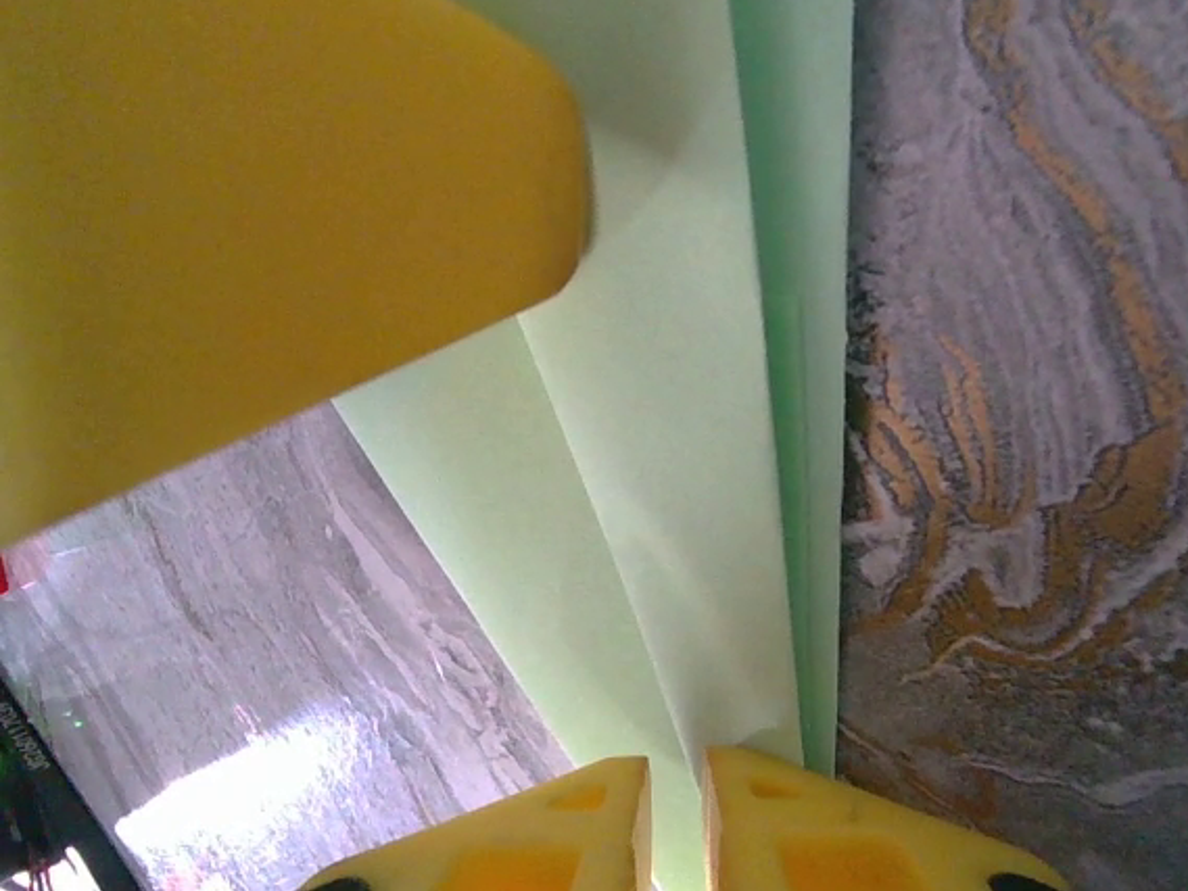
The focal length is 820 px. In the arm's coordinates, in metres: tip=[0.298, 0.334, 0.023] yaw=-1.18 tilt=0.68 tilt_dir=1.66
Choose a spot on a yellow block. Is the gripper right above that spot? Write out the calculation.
Yellow block: pixel (276, 188)
Spot straight below the gripper: (697, 776)
Error right in the image ≈ 0.008 m (measured in the arm's xy plane; from this camera angle, the point appears left of the landing spot)
Error up in the image ≈ 0.062 m
Image right, in the arm's axes = (cos(yaw), sin(yaw)) = (cos(-1.18), sin(-1.18)) = (0.381, -0.925)
Image up, in the arm's axes = (-sin(yaw), cos(yaw)) = (0.925, 0.381)
Move = error right * image right + error up * image up = 0.008 * (0.381, -0.925) + 0.062 * (0.925, 0.381) = (0.060, 0.016) m
New position = tip + move = (0.298, 0.334) + (0.060, 0.016) = (0.358, 0.350) m
Length of the move = sqrt(0.060^2 + 0.016^2) = 0.062 m
Lined up (within 0.02 m)? 0.062 >= 0.02, so no
